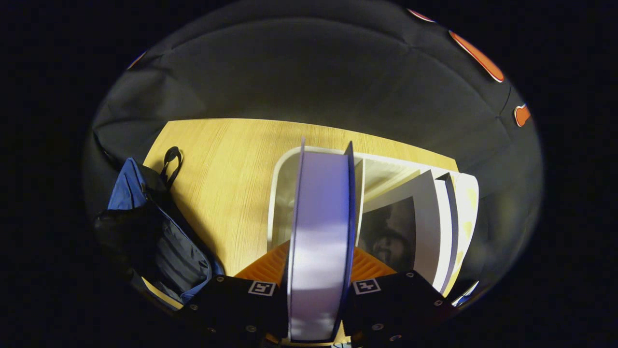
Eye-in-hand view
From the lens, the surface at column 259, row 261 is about 10 centimetres away.
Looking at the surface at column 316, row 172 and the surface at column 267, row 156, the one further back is the surface at column 267, row 156.
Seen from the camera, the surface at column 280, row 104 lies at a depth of 30 centimetres.
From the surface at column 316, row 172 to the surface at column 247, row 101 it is 30 centimetres.
